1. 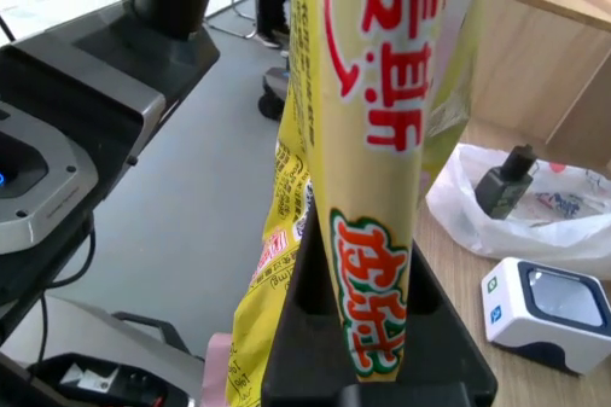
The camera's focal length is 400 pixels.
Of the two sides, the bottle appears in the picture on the right.
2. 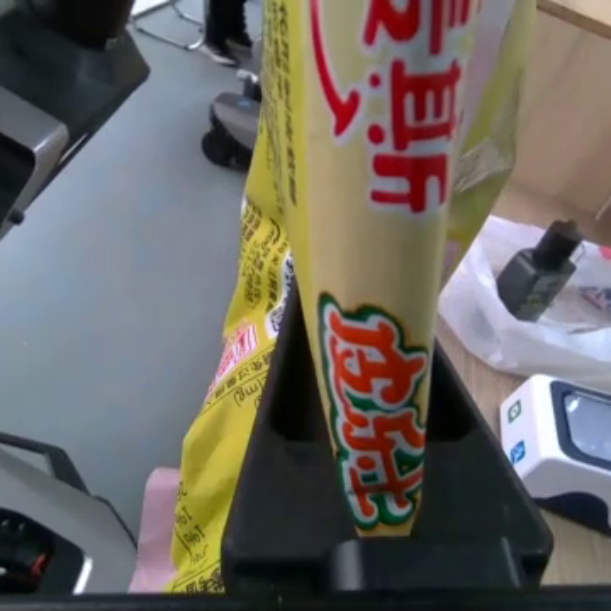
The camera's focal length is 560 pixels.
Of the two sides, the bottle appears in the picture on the right.
